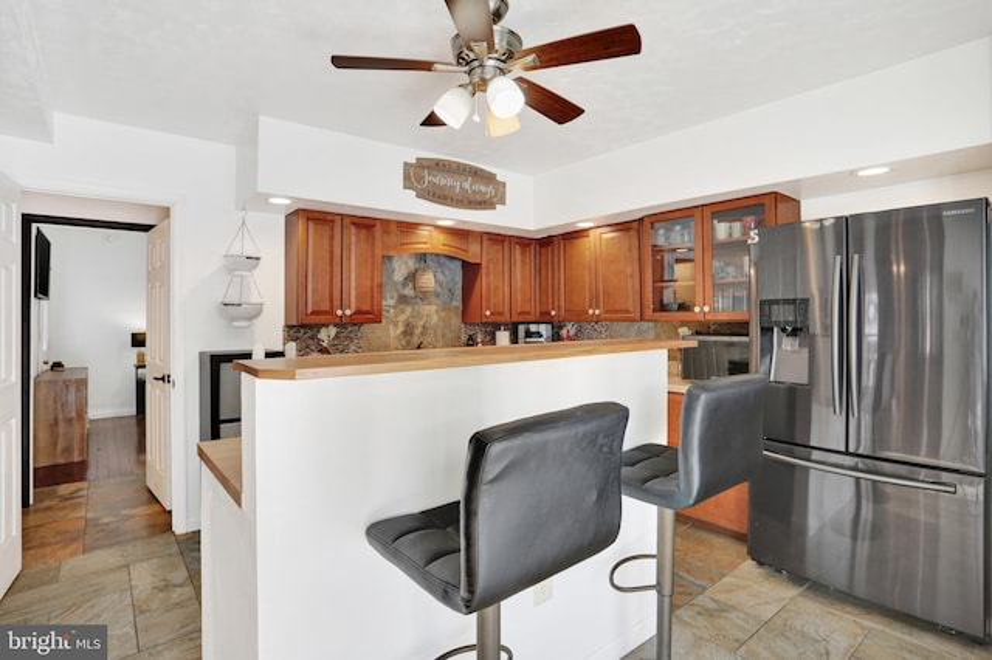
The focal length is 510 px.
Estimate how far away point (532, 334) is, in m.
5.207
